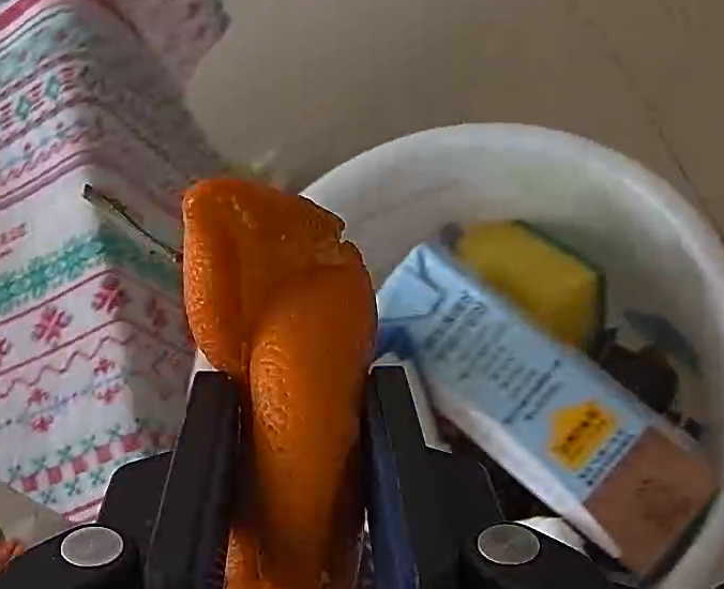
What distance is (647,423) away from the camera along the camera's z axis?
232 mm

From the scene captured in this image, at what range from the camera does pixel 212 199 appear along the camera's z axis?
0.379 feet

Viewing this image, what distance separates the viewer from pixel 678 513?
0.735 feet

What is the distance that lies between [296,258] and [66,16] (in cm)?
31.4

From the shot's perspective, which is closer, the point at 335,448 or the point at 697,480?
the point at 335,448

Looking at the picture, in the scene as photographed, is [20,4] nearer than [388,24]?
Yes

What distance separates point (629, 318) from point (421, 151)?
0.108 metres

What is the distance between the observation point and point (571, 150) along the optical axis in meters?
0.264

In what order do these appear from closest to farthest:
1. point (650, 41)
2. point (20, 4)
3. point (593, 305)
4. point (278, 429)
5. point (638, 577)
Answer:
point (278, 429) → point (638, 577) → point (593, 305) → point (20, 4) → point (650, 41)

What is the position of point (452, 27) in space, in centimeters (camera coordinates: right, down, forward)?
(9.1, -25.6, 69.5)

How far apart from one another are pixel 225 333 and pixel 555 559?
0.060 m

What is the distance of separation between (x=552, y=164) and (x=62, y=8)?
272mm

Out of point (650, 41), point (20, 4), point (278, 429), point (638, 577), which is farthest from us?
point (650, 41)

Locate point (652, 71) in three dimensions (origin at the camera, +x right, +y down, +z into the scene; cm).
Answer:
(26.8, -19.3, 62.7)

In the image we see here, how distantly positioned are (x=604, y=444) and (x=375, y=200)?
0.136 m

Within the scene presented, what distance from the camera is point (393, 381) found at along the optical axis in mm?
117

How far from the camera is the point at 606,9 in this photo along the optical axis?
658 mm

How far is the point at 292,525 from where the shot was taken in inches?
4.16

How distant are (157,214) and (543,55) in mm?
446

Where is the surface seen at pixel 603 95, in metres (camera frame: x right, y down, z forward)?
(0.218, -0.170, 0.632)

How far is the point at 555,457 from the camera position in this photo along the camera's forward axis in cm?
22.9

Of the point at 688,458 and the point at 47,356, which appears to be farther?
the point at 47,356

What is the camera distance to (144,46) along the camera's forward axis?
1.384ft
